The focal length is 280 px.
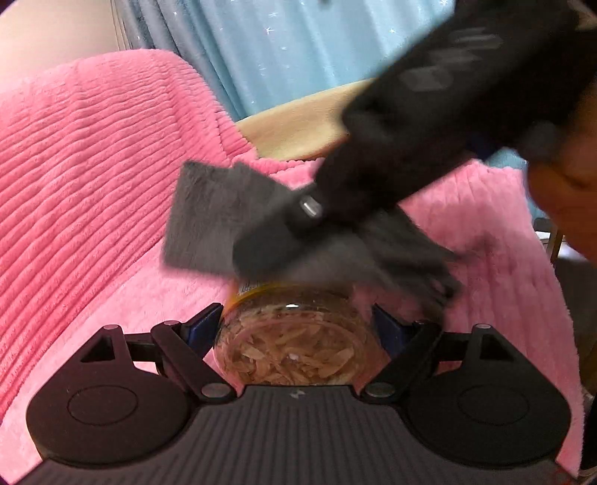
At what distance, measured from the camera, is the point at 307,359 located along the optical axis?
0.353ft

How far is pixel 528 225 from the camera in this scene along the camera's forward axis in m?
0.191

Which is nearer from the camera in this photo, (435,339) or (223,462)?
(223,462)

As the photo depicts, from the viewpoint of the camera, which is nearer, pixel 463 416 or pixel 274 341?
pixel 463 416

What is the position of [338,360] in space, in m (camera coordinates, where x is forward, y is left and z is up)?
(0.108, -0.014, -0.046)

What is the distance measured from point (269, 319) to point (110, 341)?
6.3 cm

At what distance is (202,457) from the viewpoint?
4.0cm

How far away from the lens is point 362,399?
0.201 feet

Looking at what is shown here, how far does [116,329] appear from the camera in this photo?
0.083 metres

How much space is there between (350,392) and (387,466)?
0.025 m

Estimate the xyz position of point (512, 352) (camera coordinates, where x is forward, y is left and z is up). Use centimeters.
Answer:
(6.6, -6.6, -3.3)

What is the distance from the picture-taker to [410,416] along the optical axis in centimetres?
5.1

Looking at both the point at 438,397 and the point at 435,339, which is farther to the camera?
the point at 435,339

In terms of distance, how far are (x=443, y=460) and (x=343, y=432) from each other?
22mm

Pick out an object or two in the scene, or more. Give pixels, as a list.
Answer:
- pink ribbed blanket (93,168)
- pale yellow sheet (299,131)
- grey cloth (202,220)
- clear jar (295,347)

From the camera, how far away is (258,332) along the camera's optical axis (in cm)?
10.7

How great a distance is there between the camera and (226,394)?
0.062 m

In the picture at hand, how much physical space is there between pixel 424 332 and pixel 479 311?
89mm
